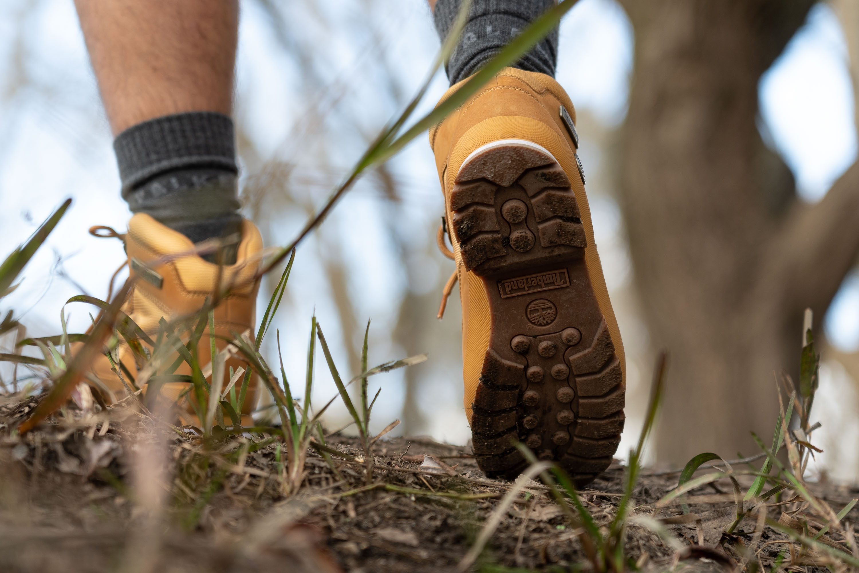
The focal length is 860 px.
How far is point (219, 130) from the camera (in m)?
0.778
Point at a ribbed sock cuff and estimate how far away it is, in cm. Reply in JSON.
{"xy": [174, 146], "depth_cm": 74.9}
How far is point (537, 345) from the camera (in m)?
0.608
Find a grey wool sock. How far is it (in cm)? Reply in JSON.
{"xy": [182, 174], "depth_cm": 76.5}
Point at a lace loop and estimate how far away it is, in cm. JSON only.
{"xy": [453, 276], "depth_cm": 73.2}
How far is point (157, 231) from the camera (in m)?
0.730
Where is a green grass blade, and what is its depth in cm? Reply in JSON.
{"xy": [640, 449], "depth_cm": 41.9}
